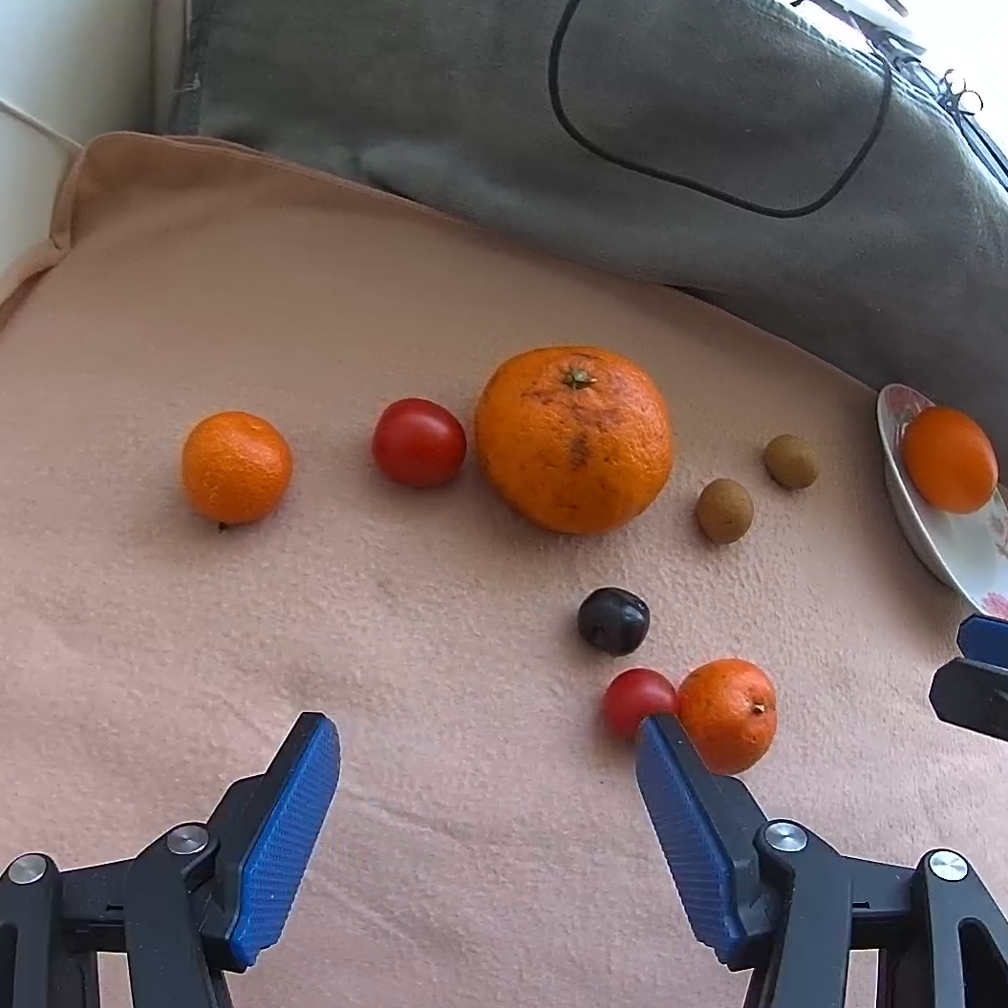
A gripper sweeps horizontally across the image from the left edge to the right edge. Which does it pass first, the small mandarin near <235, 465> or the red tomato near <417, 442>? the small mandarin
Which way, right or left in the camera's view, would the small mandarin near <235, 465> move if kicked on the side turned away from the large orange near <574, 439>? right
For the peach cloth near <120, 661> to come late in a sideways sweep across the picture, which side should the sweep start on, right or left? right
